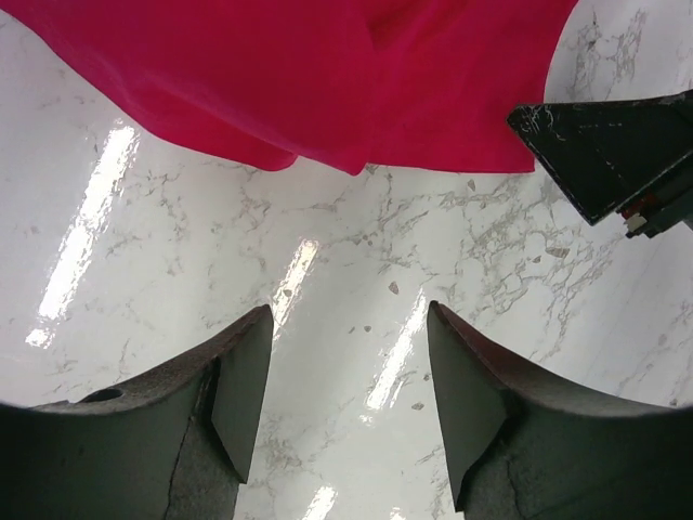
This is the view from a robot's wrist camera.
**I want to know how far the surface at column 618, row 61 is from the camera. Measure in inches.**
12.4 inches.

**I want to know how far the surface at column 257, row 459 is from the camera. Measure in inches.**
11.5 inches.

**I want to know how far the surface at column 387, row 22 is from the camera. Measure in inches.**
9.3 inches.

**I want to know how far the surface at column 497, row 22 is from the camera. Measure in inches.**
10.2 inches.

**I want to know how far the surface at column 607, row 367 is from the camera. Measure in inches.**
16.1 inches.

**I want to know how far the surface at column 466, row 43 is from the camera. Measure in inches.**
10.0 inches.

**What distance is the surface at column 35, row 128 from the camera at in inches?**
7.9 inches.

